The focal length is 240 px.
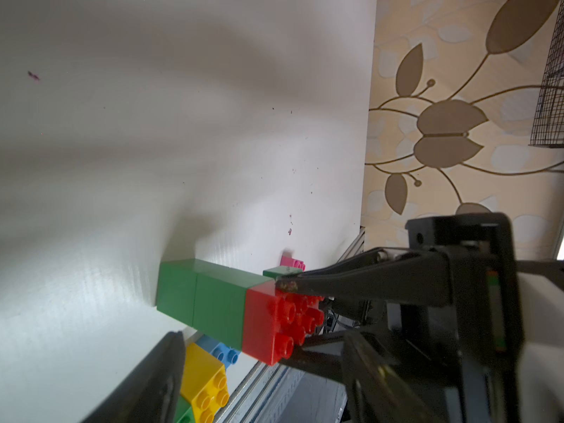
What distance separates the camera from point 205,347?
19.0 centimetres

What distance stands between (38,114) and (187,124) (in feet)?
0.264

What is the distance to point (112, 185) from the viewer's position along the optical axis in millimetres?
125

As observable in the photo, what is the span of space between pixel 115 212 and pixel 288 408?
399mm

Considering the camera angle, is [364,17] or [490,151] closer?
[364,17]

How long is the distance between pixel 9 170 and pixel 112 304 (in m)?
0.082

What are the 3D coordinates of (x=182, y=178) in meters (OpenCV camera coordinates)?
(-0.072, -0.022, 0.164)

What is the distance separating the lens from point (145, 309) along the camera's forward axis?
0.151 metres

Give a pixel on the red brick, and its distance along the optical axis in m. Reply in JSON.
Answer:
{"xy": [265, 322], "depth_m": 0.126}

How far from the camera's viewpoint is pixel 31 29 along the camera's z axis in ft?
0.301

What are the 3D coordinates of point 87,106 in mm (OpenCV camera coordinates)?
(-99, -50, 112)

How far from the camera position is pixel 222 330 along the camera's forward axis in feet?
0.446

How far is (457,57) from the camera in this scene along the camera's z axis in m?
0.564

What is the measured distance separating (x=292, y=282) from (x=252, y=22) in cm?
21.1

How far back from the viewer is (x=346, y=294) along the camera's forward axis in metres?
0.129

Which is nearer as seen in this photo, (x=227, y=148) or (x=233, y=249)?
(x=227, y=148)

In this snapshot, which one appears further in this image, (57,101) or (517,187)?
(517,187)

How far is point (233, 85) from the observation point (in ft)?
0.644
